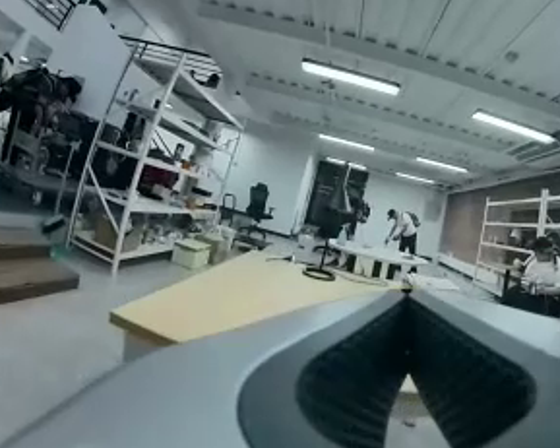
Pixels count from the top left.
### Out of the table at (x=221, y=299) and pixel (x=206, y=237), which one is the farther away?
Pixel (x=206, y=237)

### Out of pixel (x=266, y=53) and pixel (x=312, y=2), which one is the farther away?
Pixel (x=266, y=53)

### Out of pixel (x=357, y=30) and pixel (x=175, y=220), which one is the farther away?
Pixel (x=175, y=220)

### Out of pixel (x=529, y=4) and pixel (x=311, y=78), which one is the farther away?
Pixel (x=311, y=78)

